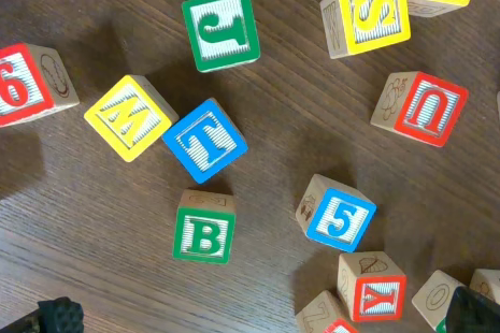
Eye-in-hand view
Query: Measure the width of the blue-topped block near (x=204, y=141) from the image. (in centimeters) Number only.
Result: 3.1
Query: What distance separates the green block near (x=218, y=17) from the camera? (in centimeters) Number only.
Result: 15.3
